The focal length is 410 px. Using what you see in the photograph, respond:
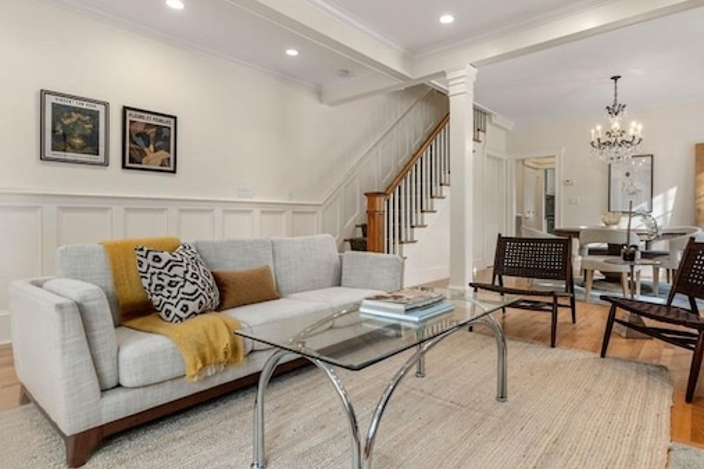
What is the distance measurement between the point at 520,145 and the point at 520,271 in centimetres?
438

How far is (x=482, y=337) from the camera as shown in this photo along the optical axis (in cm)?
302

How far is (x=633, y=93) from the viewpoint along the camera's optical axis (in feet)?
16.7

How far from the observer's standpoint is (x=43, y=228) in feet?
11.0

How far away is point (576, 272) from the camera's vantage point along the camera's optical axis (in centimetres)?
570

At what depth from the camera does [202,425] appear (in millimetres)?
1921

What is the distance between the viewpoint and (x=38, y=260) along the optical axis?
3349 mm

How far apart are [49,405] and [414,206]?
4.05 meters

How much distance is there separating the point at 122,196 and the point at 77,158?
429mm

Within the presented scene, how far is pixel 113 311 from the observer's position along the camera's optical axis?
2175 mm

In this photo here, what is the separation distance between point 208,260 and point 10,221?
1740 millimetres

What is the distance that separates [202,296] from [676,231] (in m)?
5.13

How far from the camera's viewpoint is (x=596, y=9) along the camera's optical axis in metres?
2.89

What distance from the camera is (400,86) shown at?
4.39 m

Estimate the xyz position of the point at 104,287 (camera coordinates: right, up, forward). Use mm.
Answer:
(-1225, -262, 2180)

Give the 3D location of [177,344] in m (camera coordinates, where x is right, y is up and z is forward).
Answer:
(-0.75, -0.48, 1.87)

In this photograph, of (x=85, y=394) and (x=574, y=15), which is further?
(x=574, y=15)

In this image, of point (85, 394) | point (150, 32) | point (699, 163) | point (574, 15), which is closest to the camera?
point (85, 394)

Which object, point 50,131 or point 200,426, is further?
point 50,131

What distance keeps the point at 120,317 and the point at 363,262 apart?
5.12 ft

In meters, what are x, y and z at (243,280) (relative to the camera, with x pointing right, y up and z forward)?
(-0.64, -0.28, 2.54)

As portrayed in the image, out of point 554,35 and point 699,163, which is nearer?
point 554,35

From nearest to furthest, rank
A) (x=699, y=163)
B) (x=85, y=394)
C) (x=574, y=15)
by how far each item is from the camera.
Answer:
1. (x=85, y=394)
2. (x=574, y=15)
3. (x=699, y=163)
